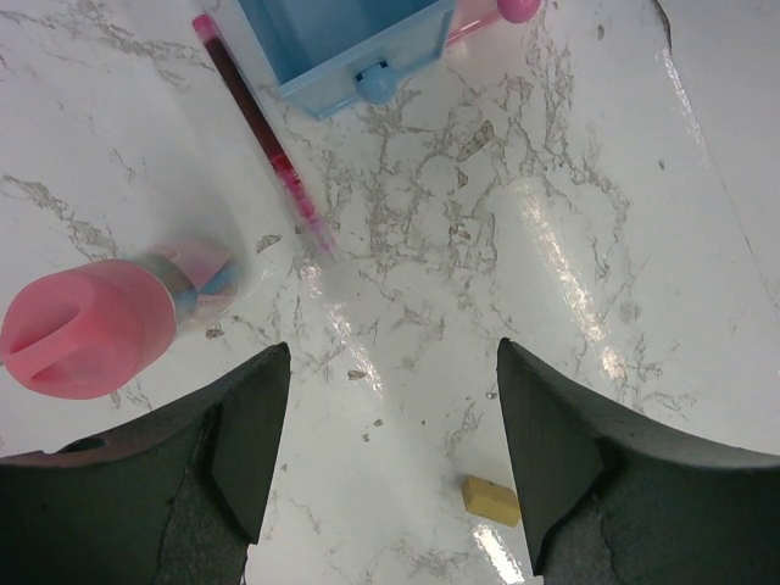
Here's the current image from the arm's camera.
Checking: how far is the light blue bin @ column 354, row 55 from my camera right now, in m?
0.177 m
Quick check: fingertips to the red pen, along the approach axis, how far, in m?
0.108 m
how much to nudge the hand left or right for the red pen
(Unit: m)
0.040 m left
Does the direction the gripper faces take it within 0.03 m of the light blue bin? Return a boolean.
false
